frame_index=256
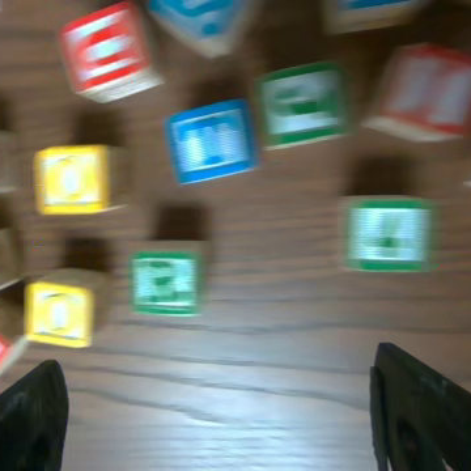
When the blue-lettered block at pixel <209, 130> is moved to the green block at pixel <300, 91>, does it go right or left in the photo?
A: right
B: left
A
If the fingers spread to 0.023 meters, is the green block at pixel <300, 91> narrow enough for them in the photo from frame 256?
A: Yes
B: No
B
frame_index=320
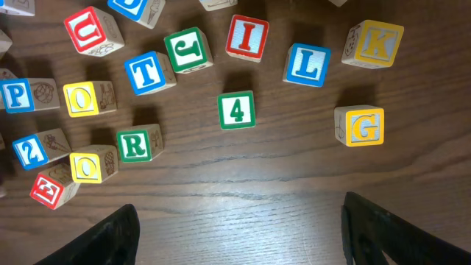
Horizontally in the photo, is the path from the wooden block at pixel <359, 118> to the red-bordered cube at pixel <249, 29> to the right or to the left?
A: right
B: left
B
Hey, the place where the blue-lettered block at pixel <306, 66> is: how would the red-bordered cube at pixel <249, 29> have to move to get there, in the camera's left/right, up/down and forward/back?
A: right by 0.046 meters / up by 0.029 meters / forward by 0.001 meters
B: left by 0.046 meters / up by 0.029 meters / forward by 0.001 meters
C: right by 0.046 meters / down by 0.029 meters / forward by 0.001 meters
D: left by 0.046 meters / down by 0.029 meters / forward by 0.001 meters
C
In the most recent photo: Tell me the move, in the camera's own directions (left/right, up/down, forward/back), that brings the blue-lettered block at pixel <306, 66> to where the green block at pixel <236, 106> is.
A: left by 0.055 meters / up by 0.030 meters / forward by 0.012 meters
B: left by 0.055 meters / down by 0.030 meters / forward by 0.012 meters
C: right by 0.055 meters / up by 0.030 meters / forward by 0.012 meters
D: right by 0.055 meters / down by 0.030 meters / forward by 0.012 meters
B
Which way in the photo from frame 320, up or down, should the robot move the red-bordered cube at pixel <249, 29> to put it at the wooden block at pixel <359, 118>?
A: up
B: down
B
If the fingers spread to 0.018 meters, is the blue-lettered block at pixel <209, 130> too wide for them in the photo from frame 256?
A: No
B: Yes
B
